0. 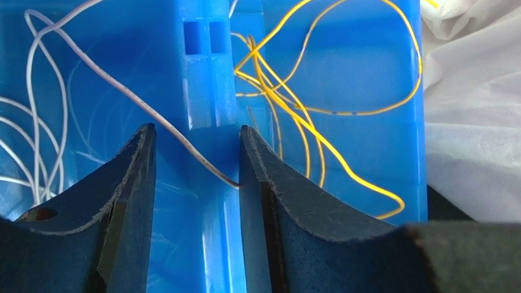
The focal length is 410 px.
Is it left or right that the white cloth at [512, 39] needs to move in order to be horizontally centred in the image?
left

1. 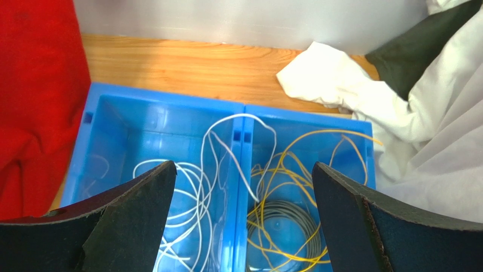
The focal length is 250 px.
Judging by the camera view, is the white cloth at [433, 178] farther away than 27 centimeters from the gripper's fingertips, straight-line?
No.

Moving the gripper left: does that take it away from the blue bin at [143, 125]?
No.

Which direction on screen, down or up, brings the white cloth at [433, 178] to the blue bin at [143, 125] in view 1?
up

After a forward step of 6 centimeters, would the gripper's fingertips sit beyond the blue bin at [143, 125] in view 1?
No.

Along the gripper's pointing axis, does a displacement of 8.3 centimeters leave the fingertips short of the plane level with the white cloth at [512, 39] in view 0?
Yes.

